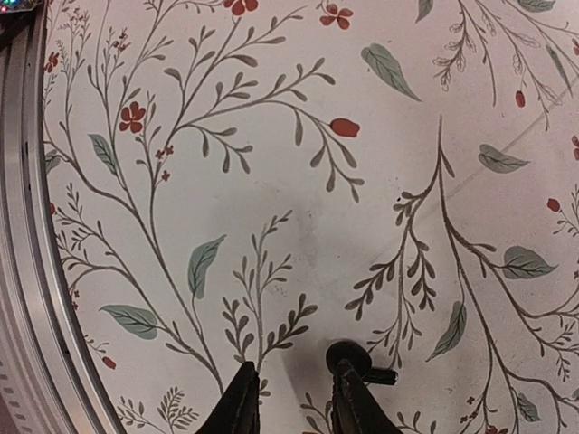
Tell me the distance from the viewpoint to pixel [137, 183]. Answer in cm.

12 centimetres.

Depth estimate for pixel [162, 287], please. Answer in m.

0.12 metres.

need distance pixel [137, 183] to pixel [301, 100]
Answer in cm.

8 centimetres.

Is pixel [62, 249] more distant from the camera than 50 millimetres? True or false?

True.

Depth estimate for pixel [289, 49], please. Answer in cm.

12 centimetres.

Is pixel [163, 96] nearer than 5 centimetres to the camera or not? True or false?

False.

